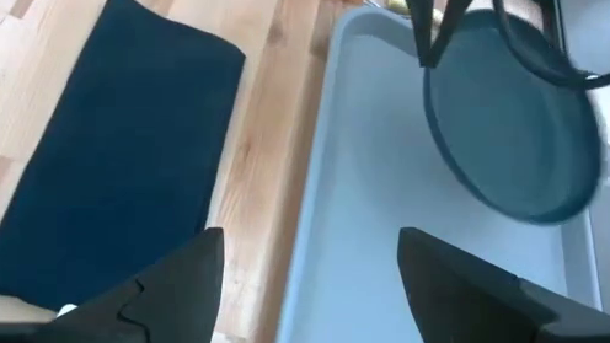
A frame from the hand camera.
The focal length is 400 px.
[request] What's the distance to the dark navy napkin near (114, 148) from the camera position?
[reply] 280 millimetres
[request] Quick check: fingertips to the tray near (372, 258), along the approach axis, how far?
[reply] 199 millimetres
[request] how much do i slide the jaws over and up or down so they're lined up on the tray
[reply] Right: 73 millimetres, down: 133 millimetres
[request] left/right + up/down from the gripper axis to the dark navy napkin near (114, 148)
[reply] Left: 123 millimetres, down: 26 millimetres
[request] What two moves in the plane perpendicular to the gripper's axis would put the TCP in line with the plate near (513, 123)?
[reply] Right: 198 millimetres, down: 25 millimetres
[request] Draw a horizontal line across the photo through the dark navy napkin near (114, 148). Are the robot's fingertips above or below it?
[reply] Below
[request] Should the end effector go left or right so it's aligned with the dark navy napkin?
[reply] Left
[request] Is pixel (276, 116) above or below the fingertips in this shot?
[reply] Above
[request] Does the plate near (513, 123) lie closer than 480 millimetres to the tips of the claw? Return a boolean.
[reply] True
